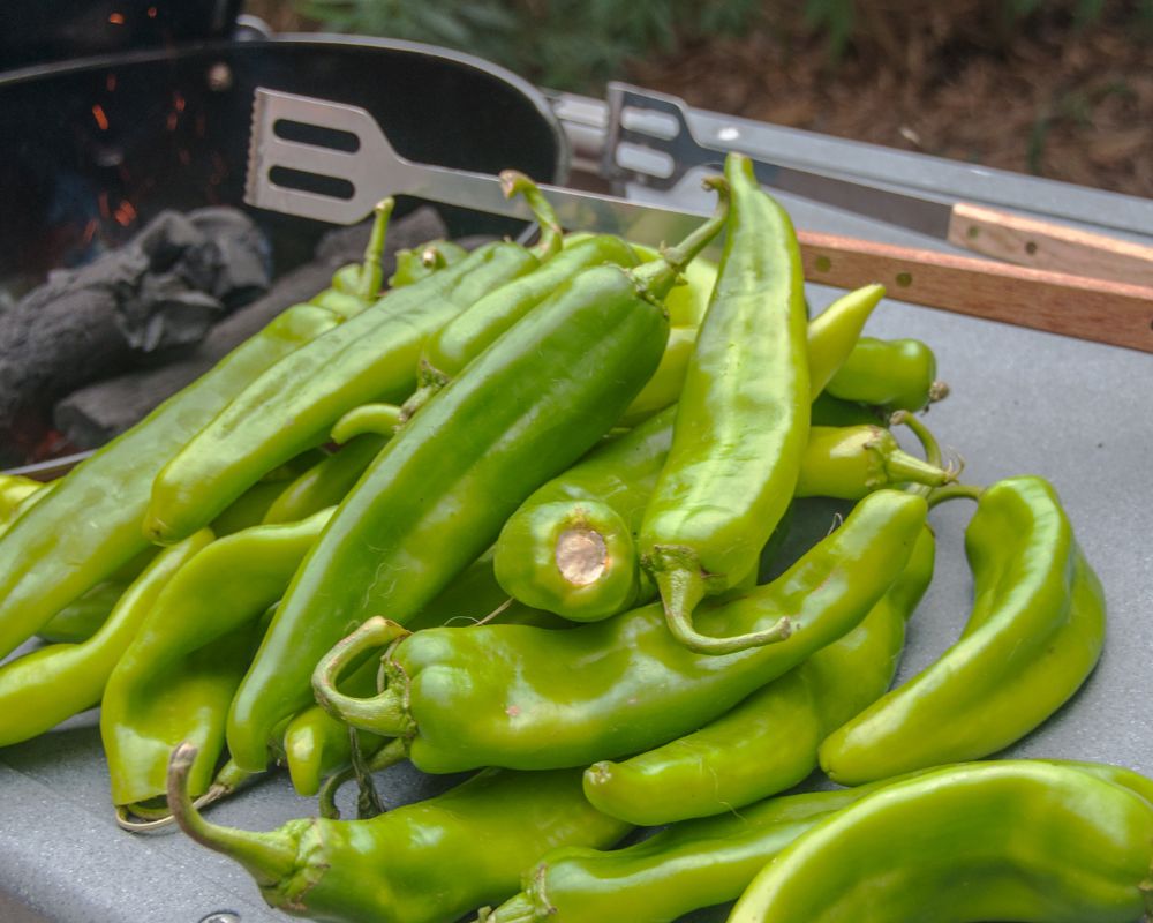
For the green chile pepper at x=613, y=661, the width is 1.4 inches.
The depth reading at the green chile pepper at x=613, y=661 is 22.6 inches.
